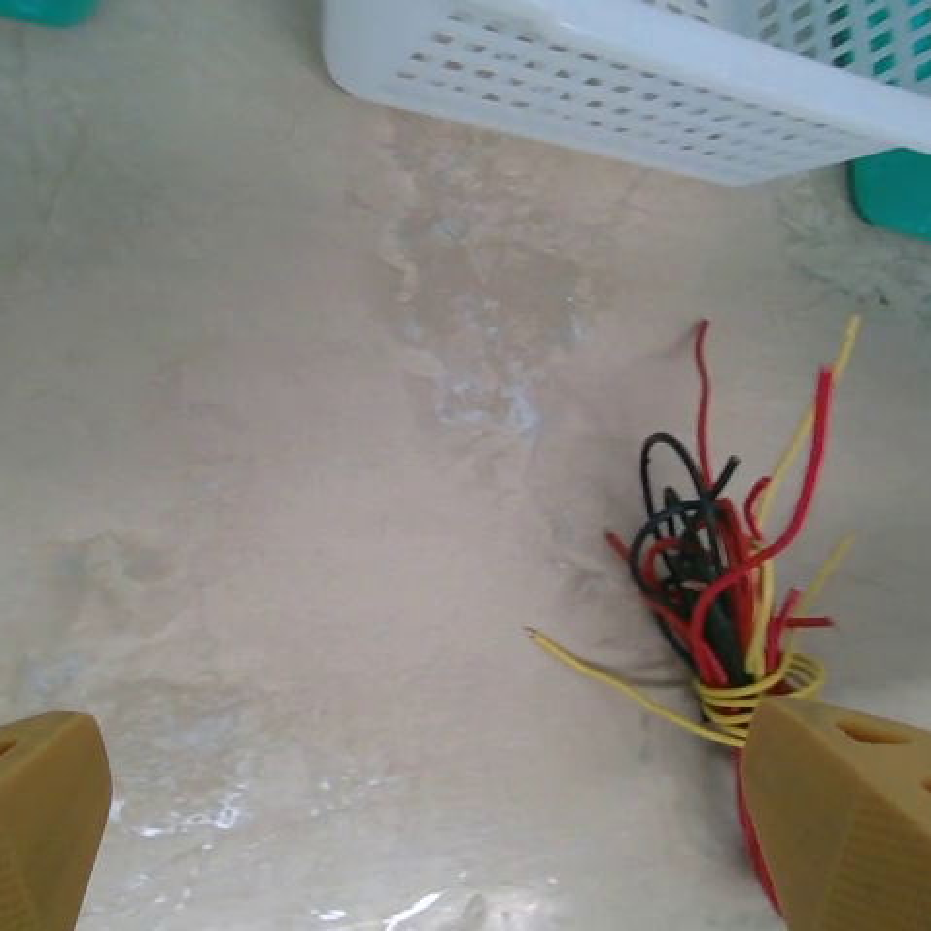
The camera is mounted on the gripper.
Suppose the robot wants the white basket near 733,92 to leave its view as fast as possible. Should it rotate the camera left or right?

Left.

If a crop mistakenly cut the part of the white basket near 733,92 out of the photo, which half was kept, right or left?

Left.

